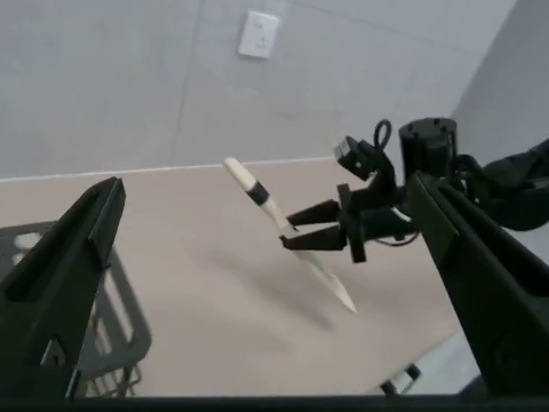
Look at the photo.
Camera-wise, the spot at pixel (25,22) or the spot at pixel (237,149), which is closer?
spot at pixel (25,22)
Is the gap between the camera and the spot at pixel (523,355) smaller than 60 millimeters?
no
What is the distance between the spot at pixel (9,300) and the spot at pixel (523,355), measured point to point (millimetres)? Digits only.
108
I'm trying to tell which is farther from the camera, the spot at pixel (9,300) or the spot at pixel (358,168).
spot at pixel (358,168)
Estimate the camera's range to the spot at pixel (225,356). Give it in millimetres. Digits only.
465
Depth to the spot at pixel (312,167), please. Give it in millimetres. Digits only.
1082
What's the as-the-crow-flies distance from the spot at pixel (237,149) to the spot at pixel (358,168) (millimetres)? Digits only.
500
